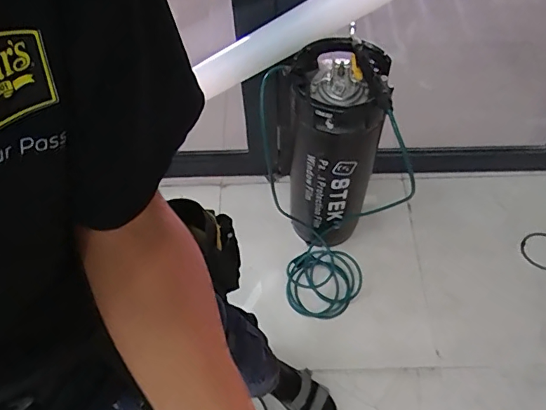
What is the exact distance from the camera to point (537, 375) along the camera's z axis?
1253 millimetres

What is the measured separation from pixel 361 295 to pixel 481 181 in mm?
549

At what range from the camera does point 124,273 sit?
331 mm

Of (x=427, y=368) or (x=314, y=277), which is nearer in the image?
(x=427, y=368)

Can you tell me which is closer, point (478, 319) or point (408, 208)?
point (478, 319)

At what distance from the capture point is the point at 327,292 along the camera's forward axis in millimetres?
1346

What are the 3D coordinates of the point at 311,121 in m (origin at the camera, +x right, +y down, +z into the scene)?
(0.077, -0.167, 0.942)

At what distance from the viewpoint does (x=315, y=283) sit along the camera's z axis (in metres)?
1.362

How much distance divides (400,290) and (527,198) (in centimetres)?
53.1

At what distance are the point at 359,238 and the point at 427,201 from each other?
11.70 inches

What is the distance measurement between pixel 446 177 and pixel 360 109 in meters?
0.744

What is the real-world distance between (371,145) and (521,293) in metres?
0.726

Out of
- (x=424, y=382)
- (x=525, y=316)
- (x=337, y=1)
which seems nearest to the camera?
(x=424, y=382)

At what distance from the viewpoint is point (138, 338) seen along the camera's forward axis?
329mm

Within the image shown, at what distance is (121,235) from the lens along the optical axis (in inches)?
12.95

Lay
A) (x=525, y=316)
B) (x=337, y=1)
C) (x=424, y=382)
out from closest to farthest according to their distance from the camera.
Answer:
(x=424, y=382), (x=525, y=316), (x=337, y=1)

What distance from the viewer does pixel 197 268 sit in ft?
1.169

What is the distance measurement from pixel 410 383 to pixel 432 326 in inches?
6.92

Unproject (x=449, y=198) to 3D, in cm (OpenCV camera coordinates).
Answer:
(56.7, -2.1, 150.5)

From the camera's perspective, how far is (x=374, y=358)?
134.4 centimetres

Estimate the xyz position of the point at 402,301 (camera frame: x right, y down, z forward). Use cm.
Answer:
(36.9, 27.5, 133.6)

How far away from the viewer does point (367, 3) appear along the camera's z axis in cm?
150.1

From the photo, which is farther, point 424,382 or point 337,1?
point 337,1
